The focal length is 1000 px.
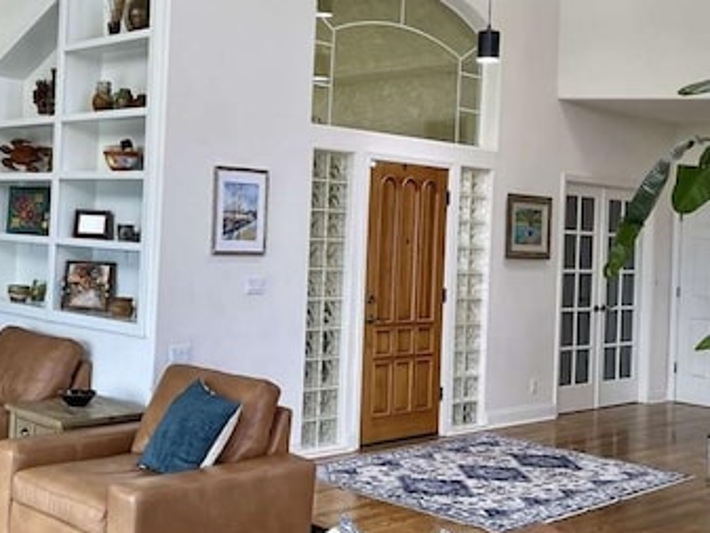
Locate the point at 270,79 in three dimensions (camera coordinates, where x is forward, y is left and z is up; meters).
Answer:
(6.15, 0.52, 1.17)

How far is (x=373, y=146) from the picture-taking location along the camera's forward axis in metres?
6.96

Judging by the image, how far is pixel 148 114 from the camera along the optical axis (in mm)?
5591

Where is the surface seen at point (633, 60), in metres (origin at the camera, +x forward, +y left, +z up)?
(8.41, -2.26, 1.70)

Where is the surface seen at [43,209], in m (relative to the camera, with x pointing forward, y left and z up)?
(6.61, 2.12, 0.38)

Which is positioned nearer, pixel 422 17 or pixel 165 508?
pixel 165 508

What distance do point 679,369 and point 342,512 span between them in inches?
227

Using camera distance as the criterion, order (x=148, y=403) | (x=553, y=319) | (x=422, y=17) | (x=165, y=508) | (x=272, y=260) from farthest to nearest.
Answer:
(x=553, y=319) → (x=422, y=17) → (x=272, y=260) → (x=148, y=403) → (x=165, y=508)

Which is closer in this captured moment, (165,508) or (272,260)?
(165,508)

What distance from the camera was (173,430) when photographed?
4.23 metres

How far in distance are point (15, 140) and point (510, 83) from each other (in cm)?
389

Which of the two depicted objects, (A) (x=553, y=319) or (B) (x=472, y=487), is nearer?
(B) (x=472, y=487)

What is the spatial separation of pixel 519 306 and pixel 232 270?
3220 mm

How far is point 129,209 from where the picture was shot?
6324mm

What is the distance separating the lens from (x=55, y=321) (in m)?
6.09

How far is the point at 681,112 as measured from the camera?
9.22 metres

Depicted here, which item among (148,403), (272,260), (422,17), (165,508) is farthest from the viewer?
(422,17)

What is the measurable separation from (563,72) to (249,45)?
3564 mm

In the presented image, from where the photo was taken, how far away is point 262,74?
6095 millimetres

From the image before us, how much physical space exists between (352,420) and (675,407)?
4237 millimetres

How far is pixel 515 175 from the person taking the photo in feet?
27.0

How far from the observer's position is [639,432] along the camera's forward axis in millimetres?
8547

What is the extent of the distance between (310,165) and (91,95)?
59.8 inches
